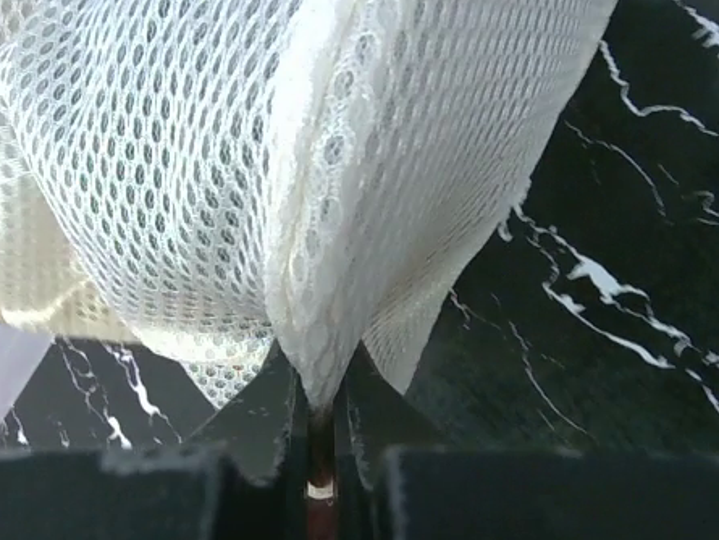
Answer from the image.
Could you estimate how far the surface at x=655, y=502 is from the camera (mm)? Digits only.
33
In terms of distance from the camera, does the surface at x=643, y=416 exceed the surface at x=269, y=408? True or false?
True
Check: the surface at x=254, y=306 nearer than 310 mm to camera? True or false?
True
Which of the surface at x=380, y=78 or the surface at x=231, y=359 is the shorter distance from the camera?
surface at x=380, y=78
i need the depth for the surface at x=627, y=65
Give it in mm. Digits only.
199
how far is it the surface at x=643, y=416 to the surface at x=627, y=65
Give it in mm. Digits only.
109
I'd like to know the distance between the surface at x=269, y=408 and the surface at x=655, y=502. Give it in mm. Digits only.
68
